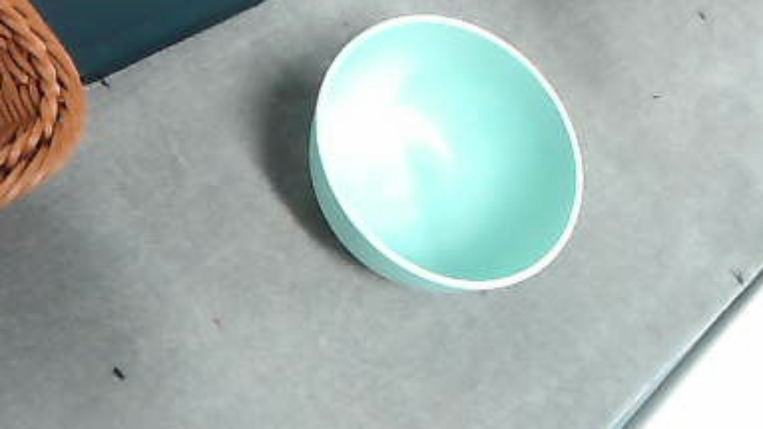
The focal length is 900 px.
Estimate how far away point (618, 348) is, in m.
0.43
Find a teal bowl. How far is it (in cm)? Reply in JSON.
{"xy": [447, 154], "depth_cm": 43.1}
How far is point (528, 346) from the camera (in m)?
0.42
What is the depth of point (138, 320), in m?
0.35
